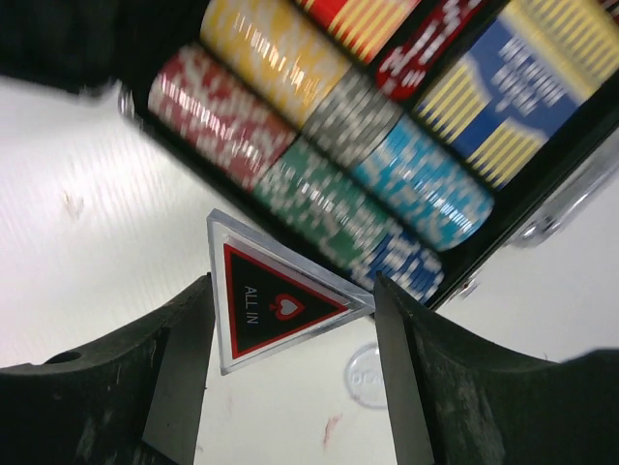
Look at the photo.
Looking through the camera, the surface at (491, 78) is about 19.1 cm away.
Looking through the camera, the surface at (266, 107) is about 19.3 cm away.
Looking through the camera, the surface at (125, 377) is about 7.2 cm away.
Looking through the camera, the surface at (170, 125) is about 19.1 cm away.
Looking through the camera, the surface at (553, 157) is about 19.8 cm away.
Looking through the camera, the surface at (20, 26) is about 13.3 cm away.
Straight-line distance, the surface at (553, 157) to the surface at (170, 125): 20.0 cm.
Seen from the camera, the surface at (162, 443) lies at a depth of 9.0 cm.
